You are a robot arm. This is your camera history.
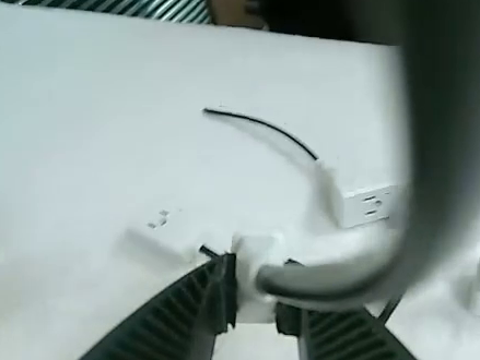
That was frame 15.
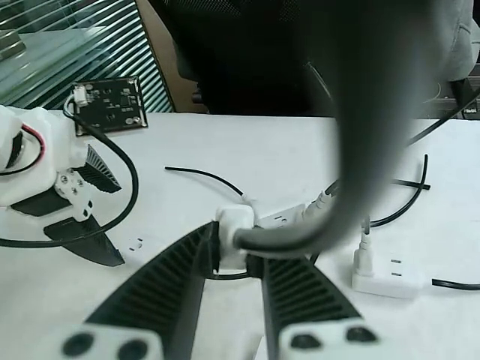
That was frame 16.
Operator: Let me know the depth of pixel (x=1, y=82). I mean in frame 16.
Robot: It's 69.5 centimetres away.
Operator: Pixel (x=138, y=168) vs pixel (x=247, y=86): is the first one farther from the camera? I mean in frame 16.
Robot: no
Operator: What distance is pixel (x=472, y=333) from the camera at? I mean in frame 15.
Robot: The camera is 25.1 centimetres from pixel (x=472, y=333).
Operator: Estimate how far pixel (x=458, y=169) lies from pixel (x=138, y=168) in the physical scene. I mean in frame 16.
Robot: Looks like 36.4 centimetres.
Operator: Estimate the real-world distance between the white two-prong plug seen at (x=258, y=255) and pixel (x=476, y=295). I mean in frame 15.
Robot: The distance is about 18.3 centimetres.
